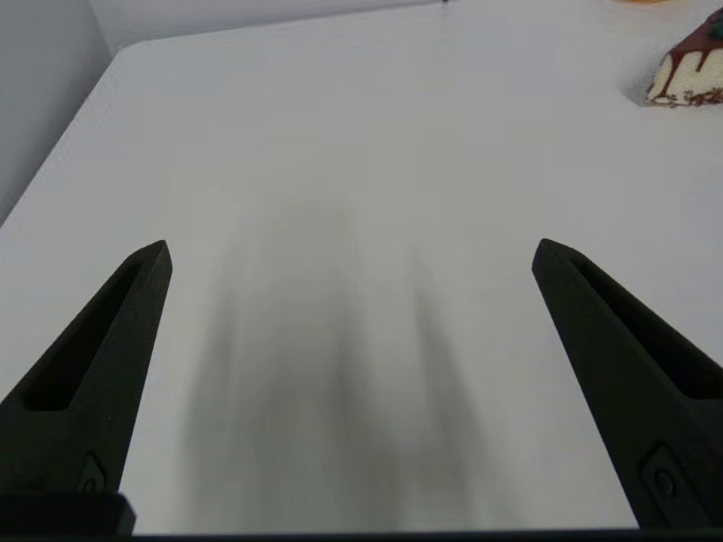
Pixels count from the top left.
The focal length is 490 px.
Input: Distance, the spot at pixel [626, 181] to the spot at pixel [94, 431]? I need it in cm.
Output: approx 33.1 cm
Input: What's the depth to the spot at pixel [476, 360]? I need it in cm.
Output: Its depth is about 23.5 cm.
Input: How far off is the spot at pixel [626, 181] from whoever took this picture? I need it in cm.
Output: About 31.7 cm from the camera.
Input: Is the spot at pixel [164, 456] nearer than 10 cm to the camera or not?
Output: No
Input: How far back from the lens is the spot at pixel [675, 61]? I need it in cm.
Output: Roughly 34.7 cm.
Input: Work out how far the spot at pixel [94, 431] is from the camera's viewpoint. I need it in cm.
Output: It's about 7.4 cm away.
